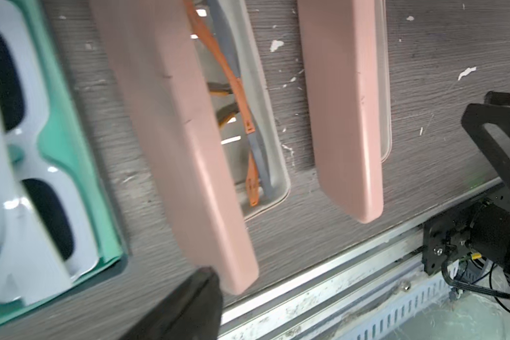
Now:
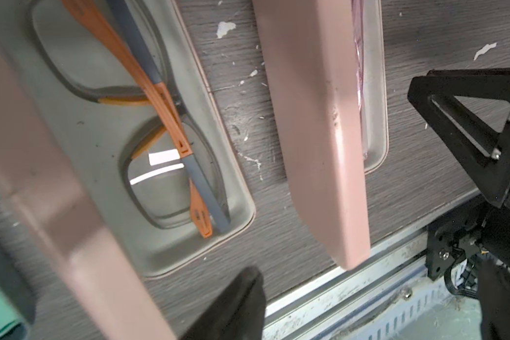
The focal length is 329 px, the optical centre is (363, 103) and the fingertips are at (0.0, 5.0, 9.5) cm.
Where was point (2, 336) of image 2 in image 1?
[109, 267]
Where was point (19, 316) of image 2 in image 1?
[121, 253]
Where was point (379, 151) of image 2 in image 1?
[384, 148]
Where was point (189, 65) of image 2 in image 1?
[253, 69]
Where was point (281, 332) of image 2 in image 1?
[300, 308]
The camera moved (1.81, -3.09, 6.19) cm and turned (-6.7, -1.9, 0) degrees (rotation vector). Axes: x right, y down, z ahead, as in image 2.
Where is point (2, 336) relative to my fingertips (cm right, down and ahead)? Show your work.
In image 1: (109, 267)
Lens distortion: small
With the camera's turn undone = (109, 267) rotated by (6.7, 1.9, 0) degrees = (138, 218)
Disparity in x = 138 − 2 = 136 px
Pixels from centre = 138 − 363 = -225 px
Depth = (focal length × move right − pixels from centre × move ahead) ÷ disparity = (329 × 1.81 − (-225) × 6.19) ÷ 136 = (595.49 − (-1392.75)) ÷ 136 = 1988.24 ÷ 136 = 14.6 cm
Right of the camera ≈ -16.1 cm
Down from the camera ≈ 9.7 cm
Offset = (right, down, depth) − fingertips = (-16.1, 9.7, 14.6) − (0.0, 5.0, 9.5) = (-16.1, 4.7, 5.1) cm
Between the fingers? no
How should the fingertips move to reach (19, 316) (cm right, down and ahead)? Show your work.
In image 1: (121, 253)
Lens distortion: small
With the camera's turn undone = (121, 253) rotated by (6.7, 1.9, 0) degrees = (147, 206)
Disparity in x = 147 − 19 = 128 px
Pixels from centre = 147 − 363 = -216 px
Depth = (focal length × move right − pixels from centre × move ahead) ÷ disparity = (329 × 1.81 − (-216) × 6.19) ÷ 128 = (595.49 − (-1337.04)) ÷ 128 = 1932.53 ÷ 128 = 15.1 cm
Right of the camera ≈ -15.9 cm
Down from the camera ≈ 9.2 cm
Offset = (right, down, depth) − fingertips = (-15.9, 9.2, 15.1) − (0.0, 5.0, 9.5) = (-15.9, 4.2, 5.6) cm
Between the fingers? no
